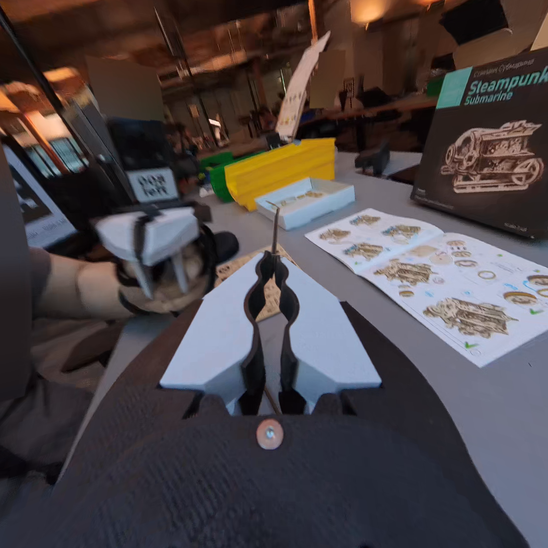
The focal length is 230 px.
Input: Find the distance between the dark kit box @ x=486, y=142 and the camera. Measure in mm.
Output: I'd say 280 millimeters.
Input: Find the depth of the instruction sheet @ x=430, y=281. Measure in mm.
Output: Looks like 248 millimeters.
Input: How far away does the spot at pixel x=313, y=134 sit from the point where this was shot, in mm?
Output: Approximately 3996 millimeters.
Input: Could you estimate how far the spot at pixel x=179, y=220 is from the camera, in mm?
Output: About 145 millimeters from the camera.
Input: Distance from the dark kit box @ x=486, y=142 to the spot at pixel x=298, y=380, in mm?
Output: Estimated: 379 millimeters.
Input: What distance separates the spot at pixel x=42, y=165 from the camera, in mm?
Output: About 4840 millimeters from the camera.
